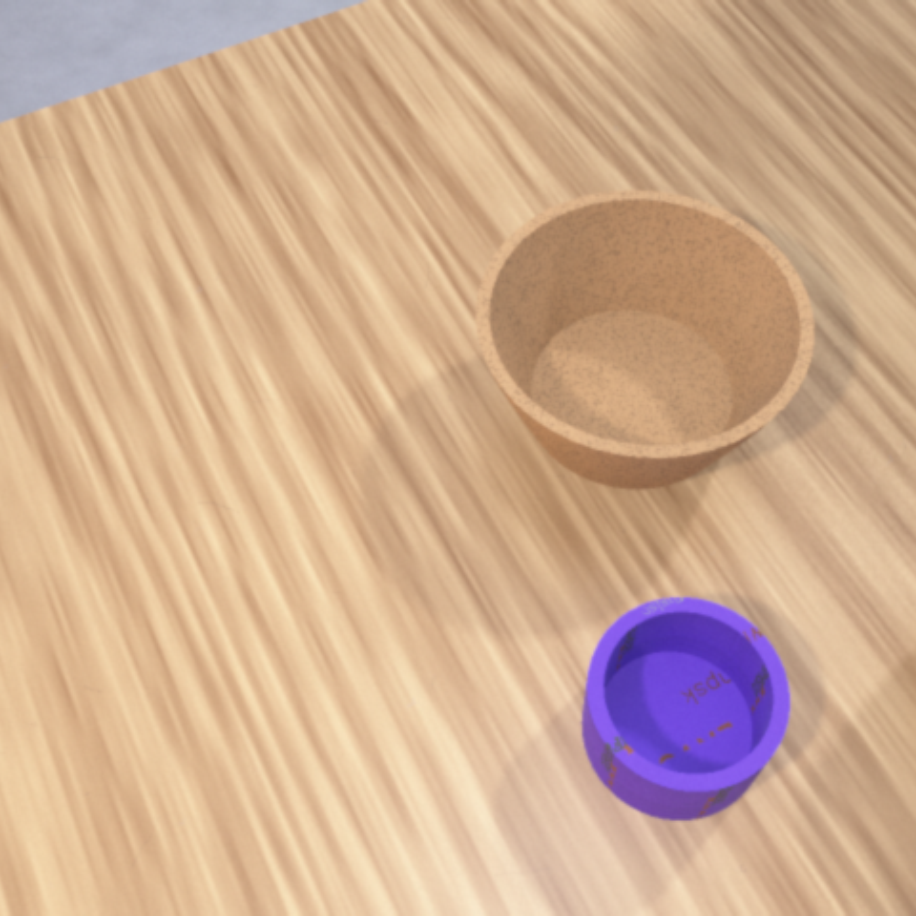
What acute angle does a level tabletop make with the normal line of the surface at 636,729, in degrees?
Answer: 90
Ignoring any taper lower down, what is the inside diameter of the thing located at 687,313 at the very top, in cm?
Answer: 9
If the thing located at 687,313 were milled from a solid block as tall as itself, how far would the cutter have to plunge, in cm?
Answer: 4
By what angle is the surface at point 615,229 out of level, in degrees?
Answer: 72
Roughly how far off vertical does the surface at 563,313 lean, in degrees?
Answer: 21
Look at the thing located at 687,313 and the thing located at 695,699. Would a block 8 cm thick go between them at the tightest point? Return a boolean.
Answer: False
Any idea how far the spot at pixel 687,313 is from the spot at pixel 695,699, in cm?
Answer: 13
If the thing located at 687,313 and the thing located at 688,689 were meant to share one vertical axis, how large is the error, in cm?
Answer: 11
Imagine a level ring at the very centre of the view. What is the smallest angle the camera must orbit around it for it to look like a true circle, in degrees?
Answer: 31
